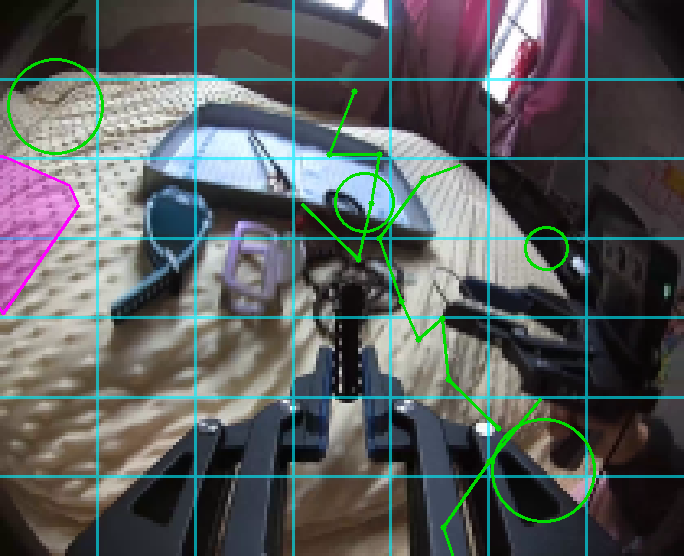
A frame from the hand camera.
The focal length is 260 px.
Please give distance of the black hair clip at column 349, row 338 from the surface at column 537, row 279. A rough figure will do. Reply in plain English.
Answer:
Looks like 45 cm.
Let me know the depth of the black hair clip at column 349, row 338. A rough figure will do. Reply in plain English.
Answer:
It's roughly 11 cm from the lens.
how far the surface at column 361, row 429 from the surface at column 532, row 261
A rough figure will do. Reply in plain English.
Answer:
Around 48 cm, point to point.
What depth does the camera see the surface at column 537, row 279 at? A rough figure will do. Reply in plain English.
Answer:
Looks like 39 cm.
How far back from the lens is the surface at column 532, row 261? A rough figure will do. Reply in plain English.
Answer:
It's 43 cm away.
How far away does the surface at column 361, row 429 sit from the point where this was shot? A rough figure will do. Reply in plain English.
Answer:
Roughly 14 cm.
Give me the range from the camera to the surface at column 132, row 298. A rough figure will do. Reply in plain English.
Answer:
The surface at column 132, row 298 sits about 11 cm away.
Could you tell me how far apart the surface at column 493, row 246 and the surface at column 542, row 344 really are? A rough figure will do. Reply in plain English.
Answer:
Roughly 36 cm.
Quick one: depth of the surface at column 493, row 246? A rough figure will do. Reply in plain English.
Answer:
The camera is 41 cm from the surface at column 493, row 246.
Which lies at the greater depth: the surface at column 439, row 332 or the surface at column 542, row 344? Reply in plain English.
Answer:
The surface at column 439, row 332, I'd say.
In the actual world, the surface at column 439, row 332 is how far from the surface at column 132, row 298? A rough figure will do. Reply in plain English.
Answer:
About 23 cm apart.
